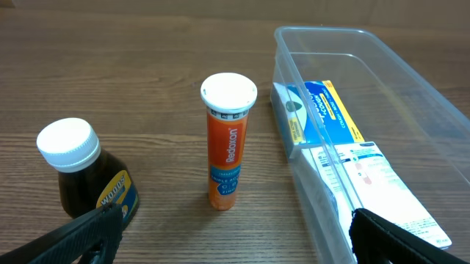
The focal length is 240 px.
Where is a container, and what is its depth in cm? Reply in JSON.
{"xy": [407, 119], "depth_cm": 26.6}
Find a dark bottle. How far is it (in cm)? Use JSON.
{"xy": [95, 180], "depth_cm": 15.9}
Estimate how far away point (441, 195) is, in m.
0.261
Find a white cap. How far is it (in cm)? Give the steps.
Location: (67, 142)
Endpoints: (55, 121), (83, 168)
Span in the image = √((83 - 55)² + (168 - 121)²) = 55 px
Real span ≈ 3.4 cm
Depth = focal length × real span / span in the image = 240 × 3.4 / 55 = 14.8 cm
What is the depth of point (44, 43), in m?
0.425
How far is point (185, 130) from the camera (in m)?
0.303
